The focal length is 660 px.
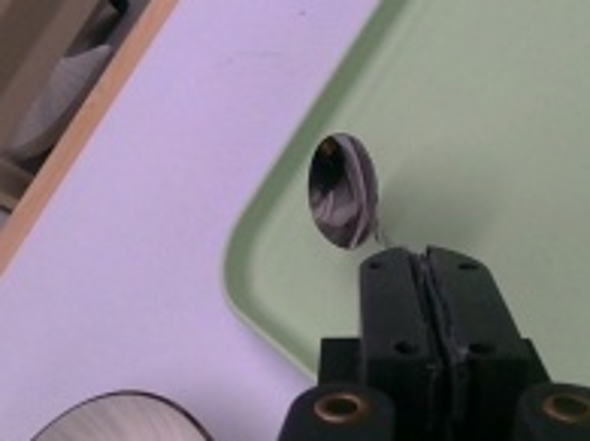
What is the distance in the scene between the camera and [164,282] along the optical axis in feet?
1.029

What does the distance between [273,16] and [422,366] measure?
12.06 inches

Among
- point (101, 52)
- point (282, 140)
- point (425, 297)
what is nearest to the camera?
point (425, 297)

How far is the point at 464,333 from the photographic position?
0.277ft

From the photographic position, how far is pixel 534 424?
67 mm

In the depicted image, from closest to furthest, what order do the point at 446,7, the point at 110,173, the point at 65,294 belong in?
the point at 446,7
the point at 65,294
the point at 110,173

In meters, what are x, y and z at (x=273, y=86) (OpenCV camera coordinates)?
(-0.010, -0.066, 0.329)

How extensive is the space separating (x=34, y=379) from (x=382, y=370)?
1.029ft

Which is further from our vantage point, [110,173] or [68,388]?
[110,173]

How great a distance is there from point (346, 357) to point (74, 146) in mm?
444

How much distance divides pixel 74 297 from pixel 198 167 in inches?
3.94

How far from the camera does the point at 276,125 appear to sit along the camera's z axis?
12.33 inches

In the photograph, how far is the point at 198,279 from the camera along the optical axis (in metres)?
0.297

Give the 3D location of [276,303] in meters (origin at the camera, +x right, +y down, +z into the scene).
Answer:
(-0.007, 0.033, 0.256)

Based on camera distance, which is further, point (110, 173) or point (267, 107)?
point (110, 173)

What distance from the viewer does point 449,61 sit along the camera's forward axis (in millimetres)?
255

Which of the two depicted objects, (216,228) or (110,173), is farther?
(110,173)

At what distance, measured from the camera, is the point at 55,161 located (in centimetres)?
50.6

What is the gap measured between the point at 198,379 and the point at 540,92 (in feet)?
0.563

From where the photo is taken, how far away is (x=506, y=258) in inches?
7.86

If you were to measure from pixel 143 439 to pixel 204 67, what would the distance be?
21.7 centimetres

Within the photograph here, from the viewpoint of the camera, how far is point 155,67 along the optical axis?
0.419 meters

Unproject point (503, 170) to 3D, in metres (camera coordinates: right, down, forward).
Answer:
(0.070, -0.017, 0.215)
